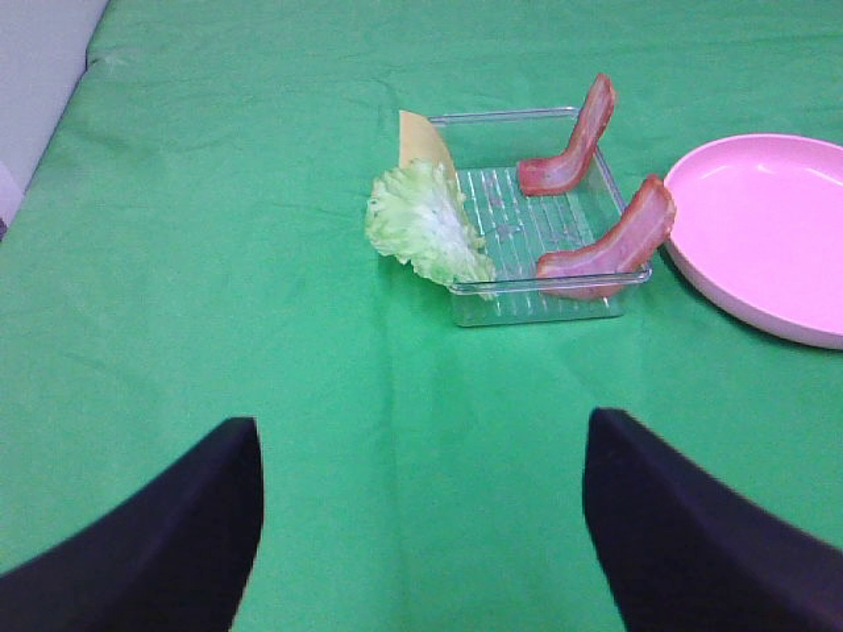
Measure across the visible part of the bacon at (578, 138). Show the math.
True span ≈ 10.1 cm
Edges: (529, 194), (616, 97)
Span in pixels = √((616 - 529)² + (194 - 97)²) = 130 px
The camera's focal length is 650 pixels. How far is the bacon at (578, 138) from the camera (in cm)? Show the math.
Depth = focal length · true span / span in pixels = 650 · 10.1 / 130 = 50.5 cm
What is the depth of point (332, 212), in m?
0.53
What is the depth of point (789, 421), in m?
0.40
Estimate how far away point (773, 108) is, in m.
0.62
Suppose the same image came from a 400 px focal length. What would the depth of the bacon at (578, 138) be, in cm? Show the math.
Depth = focal length · true span / span in pixels = 400 · 10.1 / 130 = 31.1 cm
